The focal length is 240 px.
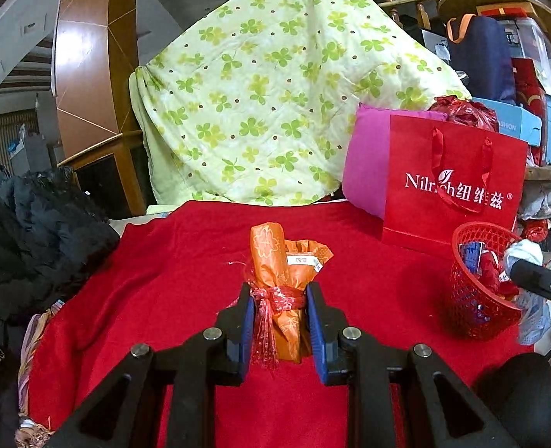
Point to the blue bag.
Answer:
(527, 252)

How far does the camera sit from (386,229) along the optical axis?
1.891 feet

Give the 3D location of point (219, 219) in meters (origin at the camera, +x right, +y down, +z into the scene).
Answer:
(-0.189, -0.015, 0.793)

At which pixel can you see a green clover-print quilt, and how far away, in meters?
(271, 97), 1.020 meters

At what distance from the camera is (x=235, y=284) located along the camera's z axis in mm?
550

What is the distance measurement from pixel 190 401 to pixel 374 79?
3.111 feet

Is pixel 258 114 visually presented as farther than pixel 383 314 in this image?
Yes

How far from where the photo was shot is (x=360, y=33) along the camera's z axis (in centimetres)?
69.5

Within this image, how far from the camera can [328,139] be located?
1.01m

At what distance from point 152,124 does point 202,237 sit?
68.0 cm

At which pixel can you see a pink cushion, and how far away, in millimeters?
(367, 163), 703 millimeters

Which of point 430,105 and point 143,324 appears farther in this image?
point 430,105

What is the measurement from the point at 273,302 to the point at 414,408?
75 mm

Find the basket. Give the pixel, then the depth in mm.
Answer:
(468,310), 282 mm

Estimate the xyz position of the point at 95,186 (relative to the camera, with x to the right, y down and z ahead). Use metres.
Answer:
(-0.877, -0.184, 0.913)

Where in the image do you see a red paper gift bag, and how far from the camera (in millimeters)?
(452,186), 429 millimeters

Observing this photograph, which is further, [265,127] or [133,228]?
[265,127]

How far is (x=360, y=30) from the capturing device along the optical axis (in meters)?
0.70

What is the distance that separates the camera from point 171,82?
93.9 cm

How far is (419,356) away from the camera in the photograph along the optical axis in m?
0.06

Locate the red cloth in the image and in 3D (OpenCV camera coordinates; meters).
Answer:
[170, 271], at (-0.301, 0.136, 0.628)

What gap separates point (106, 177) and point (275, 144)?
0.83 m

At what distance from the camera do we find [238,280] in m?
0.56
